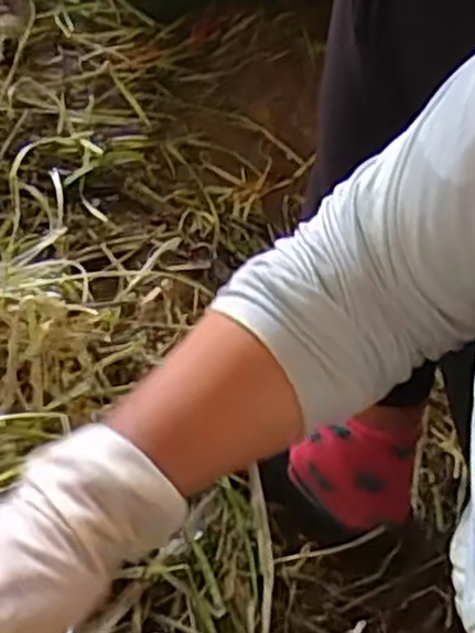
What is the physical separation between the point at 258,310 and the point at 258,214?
463 millimetres

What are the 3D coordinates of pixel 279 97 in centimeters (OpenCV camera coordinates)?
(4.8, -25.2, 92.6)

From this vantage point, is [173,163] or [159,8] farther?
[159,8]

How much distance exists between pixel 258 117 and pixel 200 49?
0.402 feet

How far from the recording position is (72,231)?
78.5 centimetres

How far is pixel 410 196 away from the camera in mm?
335

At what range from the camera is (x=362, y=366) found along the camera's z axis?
1.243 ft

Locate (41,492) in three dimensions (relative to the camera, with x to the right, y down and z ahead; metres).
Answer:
(-0.080, 0.072, 0.329)

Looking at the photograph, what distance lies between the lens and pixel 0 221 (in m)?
0.794

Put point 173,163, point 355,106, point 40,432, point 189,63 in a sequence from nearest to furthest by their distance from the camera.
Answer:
point 355,106
point 40,432
point 173,163
point 189,63

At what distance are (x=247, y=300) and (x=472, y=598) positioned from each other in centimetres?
16.9

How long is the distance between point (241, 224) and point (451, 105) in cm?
51.1

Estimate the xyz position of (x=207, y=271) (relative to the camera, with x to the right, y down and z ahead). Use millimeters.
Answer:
(-30, -44, 785)

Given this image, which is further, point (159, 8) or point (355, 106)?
point (159, 8)

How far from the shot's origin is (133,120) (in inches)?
35.04

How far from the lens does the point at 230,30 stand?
3.191 ft

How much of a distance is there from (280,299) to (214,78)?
2.082 feet

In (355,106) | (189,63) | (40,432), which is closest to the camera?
(355,106)

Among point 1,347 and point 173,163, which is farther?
point 173,163

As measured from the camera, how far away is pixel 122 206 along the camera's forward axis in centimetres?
81.9

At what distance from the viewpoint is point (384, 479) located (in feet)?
2.008

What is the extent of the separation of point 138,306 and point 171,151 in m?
0.221

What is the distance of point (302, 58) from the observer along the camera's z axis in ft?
3.167
